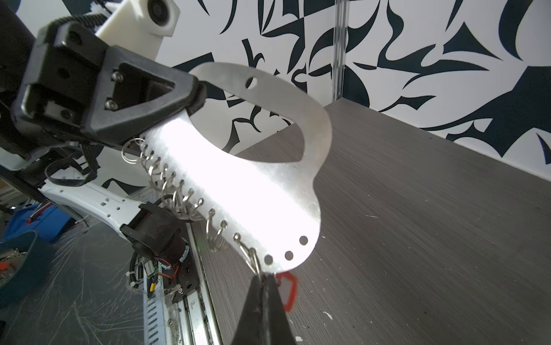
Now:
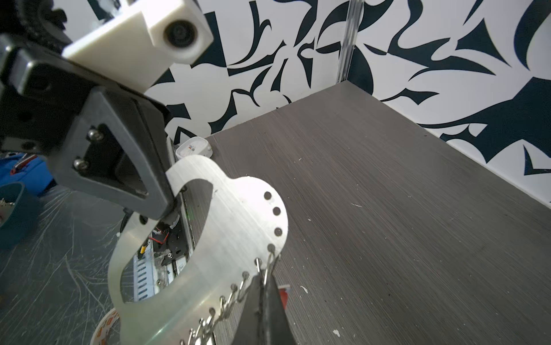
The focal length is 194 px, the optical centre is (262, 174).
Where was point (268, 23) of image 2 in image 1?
[261, 56]
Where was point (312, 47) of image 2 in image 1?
[304, 71]
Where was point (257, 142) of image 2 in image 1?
hidden
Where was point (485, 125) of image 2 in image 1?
[490, 119]
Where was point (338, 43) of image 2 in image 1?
[329, 65]
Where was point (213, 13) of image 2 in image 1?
[210, 54]
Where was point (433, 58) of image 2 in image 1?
[423, 64]
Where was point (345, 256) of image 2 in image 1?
[368, 272]
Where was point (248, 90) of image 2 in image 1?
[248, 118]
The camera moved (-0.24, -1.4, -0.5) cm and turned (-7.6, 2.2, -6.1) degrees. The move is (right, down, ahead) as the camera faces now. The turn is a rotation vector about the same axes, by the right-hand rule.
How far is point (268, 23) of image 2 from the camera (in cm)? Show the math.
Match in image 1: (261, 56)
Lens distortion: small, but non-square pixels can throw off triangulation
Depth ≈ 58.7 cm
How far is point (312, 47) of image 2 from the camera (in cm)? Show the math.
Match in image 1: (304, 71)
Lens distortion: small, but non-square pixels can throw off triangulation
Depth ≈ 69.6 cm
